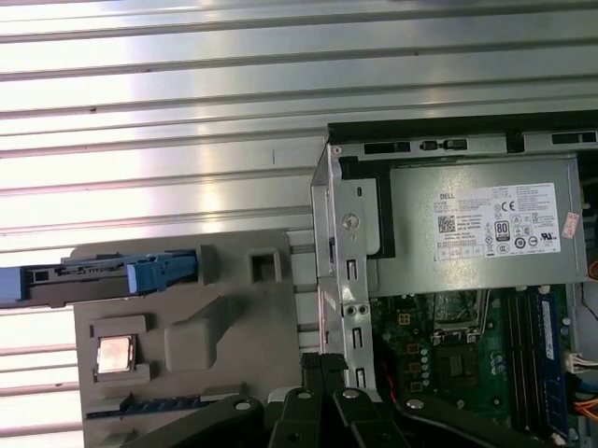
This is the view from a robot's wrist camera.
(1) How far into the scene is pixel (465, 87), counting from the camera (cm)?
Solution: 39.1 cm
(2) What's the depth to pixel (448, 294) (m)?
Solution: 0.358 m
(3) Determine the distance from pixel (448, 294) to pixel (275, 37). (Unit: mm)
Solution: 317 mm
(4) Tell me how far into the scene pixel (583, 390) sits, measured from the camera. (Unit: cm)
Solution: 34.0 cm
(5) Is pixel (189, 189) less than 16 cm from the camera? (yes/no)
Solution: no
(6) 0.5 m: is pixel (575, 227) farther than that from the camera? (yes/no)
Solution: no
